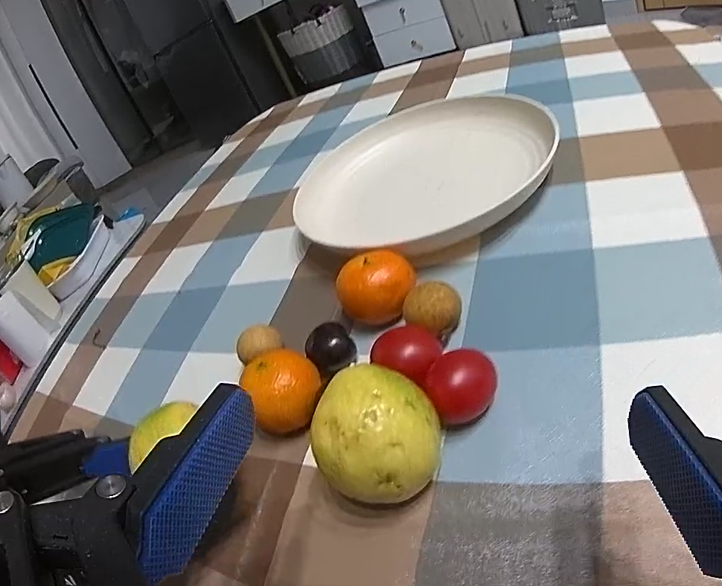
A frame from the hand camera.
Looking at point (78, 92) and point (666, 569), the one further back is point (78, 92).
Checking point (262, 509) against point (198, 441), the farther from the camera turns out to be point (262, 509).
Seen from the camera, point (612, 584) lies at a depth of 112 mm.
